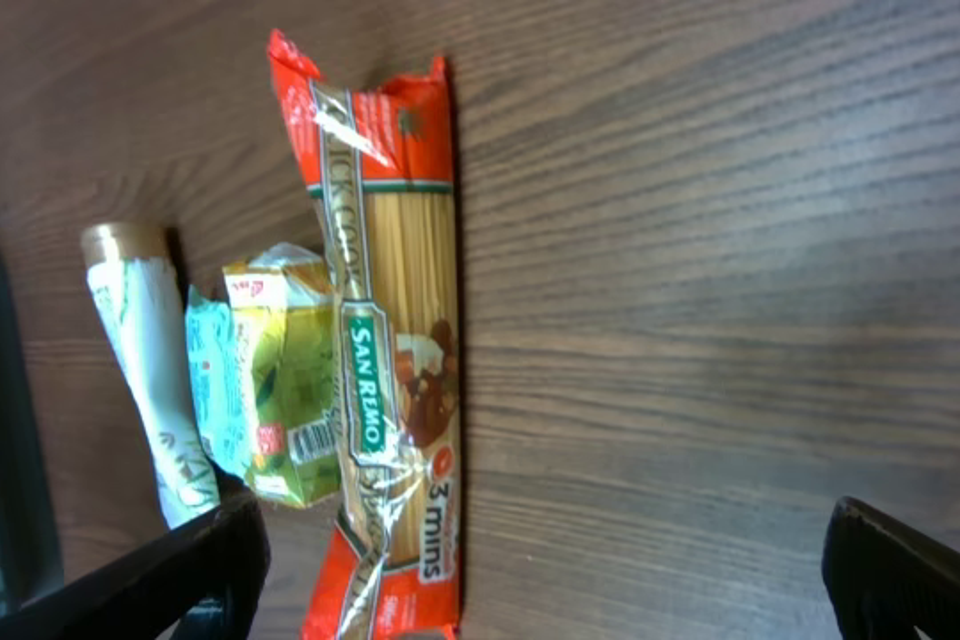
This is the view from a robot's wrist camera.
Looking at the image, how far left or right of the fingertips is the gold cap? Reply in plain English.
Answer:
The left/right displacement of the gold cap relative to the tool tip is 0.277 m left.
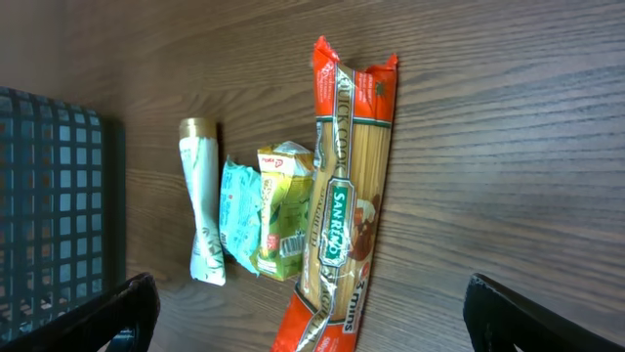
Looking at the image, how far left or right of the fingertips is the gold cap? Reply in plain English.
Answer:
The left/right displacement of the gold cap relative to the tool tip is 0.146 m left.
